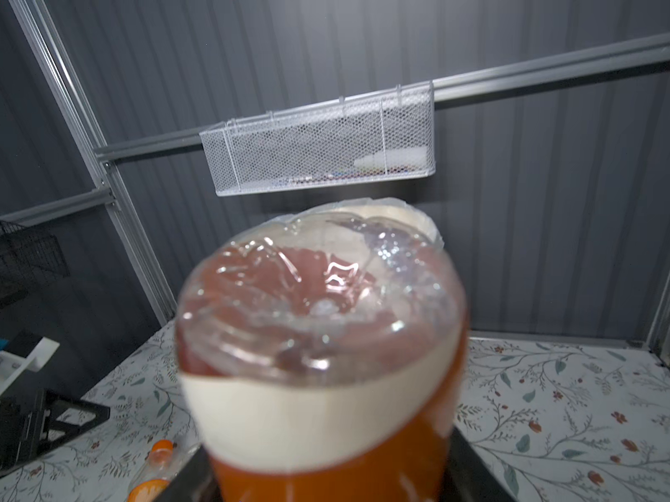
The camera's distance to the point at [572, 405] comes out to 435 millimetres.
Along the camera's viewing axis, the point at [143, 128] is 670 millimetres out.
The picture puts the point at [270, 103] at a depth of 552 millimetres.
The camera sees the point at [625, 361] at a depth of 479 millimetres.
The point at [483, 72] sits 417 millimetres from the camera.
distance from the point at [483, 72] to the point at [572, 405] is roughly 496 millimetres
